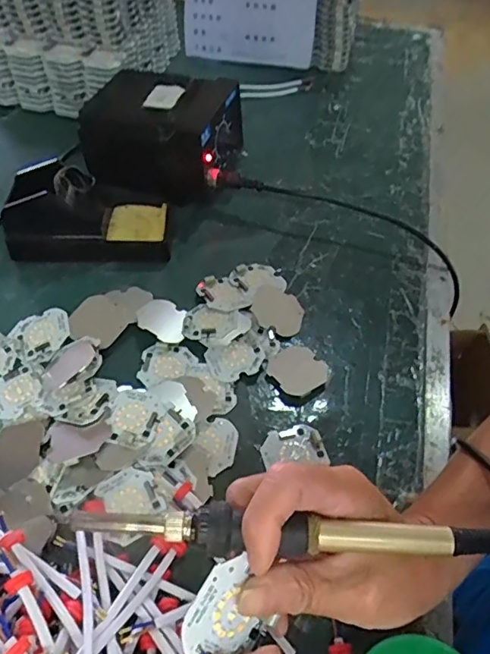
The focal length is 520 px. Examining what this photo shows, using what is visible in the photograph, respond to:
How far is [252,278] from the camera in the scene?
0.491 m

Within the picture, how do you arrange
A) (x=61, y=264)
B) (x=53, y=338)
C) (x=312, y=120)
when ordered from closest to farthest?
(x=53, y=338)
(x=61, y=264)
(x=312, y=120)

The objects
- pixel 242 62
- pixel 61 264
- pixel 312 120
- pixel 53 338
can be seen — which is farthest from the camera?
pixel 242 62

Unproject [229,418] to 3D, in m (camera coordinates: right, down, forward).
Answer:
(-0.012, 0.071, 0.408)

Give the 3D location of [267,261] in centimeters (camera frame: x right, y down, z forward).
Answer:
(2.2, -6.4, 51.1)

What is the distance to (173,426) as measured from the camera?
1.260 ft

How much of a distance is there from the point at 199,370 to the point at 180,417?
56mm

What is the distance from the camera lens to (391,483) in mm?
384

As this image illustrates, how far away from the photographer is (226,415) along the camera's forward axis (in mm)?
410

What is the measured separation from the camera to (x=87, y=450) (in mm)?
366

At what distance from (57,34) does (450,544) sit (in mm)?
646

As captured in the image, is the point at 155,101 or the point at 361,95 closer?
the point at 155,101

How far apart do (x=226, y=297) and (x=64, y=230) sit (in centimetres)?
16.7

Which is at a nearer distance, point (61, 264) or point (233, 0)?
point (61, 264)

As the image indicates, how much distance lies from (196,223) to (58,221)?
13.7 centimetres

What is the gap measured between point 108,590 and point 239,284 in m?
0.274

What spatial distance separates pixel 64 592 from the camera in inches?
11.68

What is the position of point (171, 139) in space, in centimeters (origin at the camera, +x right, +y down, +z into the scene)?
(-7.2, -18.3, 51.1)

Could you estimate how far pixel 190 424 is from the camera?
0.387 m

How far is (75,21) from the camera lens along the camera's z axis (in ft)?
1.919

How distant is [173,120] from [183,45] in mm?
329

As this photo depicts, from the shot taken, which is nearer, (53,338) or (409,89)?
(53,338)

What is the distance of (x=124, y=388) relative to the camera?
1.368 feet
